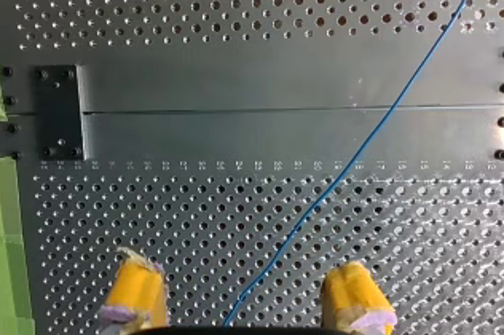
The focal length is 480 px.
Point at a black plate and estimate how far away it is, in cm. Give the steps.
Position in the image: (58, 112)
Edge pixels: (52, 66), (61, 158)
Size in the image = √((61 - 52)² + (158 - 66)²) = 92 px
Real size ≈ 9.6 cm
Distance from the camera = focal length × real size / size in the image = 480 × 9.6 / 92 = 50.1 cm
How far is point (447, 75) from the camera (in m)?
0.441
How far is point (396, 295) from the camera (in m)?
0.491
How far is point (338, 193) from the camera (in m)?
0.484
